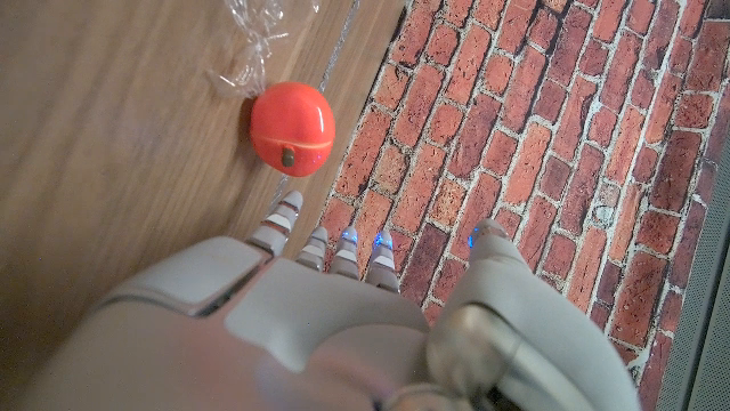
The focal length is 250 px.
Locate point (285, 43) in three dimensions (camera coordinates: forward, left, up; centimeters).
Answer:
(18.1, 6.0, 11.2)

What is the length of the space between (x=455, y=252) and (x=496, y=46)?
446 mm

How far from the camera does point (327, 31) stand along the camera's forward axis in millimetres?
239

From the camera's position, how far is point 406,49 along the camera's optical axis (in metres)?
0.56

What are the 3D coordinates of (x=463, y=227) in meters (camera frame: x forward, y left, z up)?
(0.545, -0.202, -0.027)

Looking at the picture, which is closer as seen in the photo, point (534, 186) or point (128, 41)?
point (128, 41)

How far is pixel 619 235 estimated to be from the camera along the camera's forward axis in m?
0.58

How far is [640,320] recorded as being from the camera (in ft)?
1.82

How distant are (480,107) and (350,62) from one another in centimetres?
35.4

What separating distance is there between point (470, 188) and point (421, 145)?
138 mm

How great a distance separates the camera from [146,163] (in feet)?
0.37

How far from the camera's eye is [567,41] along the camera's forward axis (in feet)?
1.95

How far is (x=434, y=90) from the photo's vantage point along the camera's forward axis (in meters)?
0.56

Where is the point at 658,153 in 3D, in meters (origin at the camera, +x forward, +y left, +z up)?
(0.602, -0.687, 0.133)

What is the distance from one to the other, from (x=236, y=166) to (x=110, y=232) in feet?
0.27

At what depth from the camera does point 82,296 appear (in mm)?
107

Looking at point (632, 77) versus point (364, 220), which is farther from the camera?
point (632, 77)

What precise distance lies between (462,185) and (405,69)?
0.27 metres

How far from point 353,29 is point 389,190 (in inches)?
11.48

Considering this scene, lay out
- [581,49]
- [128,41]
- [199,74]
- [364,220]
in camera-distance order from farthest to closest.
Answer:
[581,49] > [364,220] > [199,74] > [128,41]

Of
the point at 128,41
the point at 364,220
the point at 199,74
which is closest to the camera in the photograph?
the point at 128,41

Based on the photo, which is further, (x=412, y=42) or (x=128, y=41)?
(x=412, y=42)

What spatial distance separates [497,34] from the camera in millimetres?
582
